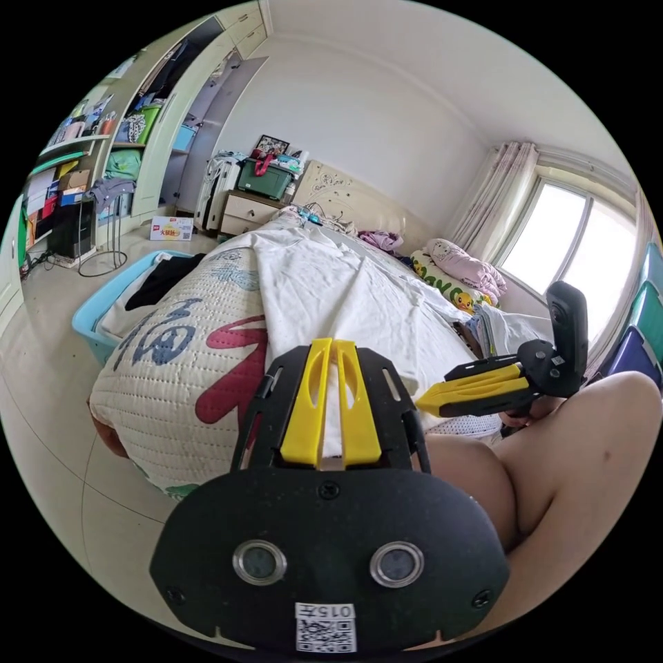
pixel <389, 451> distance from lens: 6.1 centimetres
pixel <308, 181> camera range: 182.3 centimetres
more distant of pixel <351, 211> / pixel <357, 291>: pixel <351, 211>
